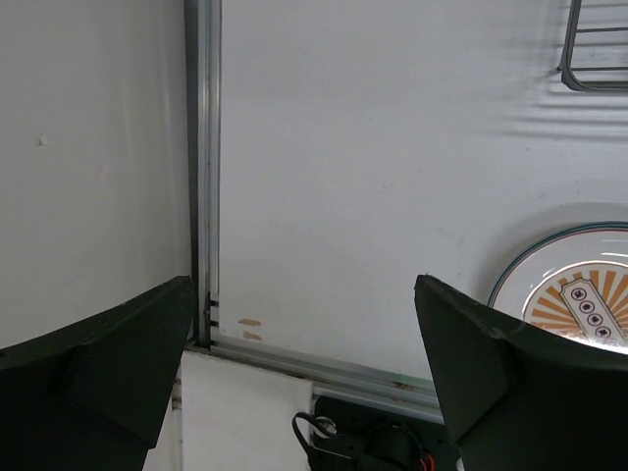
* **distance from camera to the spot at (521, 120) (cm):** 35.7
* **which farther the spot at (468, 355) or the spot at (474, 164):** spot at (474, 164)
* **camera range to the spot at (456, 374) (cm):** 10.3
